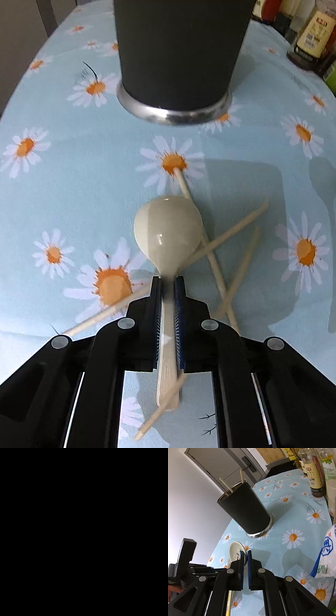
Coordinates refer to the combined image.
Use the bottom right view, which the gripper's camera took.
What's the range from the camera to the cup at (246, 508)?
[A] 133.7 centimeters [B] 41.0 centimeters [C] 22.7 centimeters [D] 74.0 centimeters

C

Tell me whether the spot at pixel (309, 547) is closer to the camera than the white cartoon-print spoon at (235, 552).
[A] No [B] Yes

A

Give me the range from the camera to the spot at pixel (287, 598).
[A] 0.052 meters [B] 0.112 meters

A

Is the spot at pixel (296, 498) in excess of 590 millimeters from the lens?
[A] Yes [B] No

B

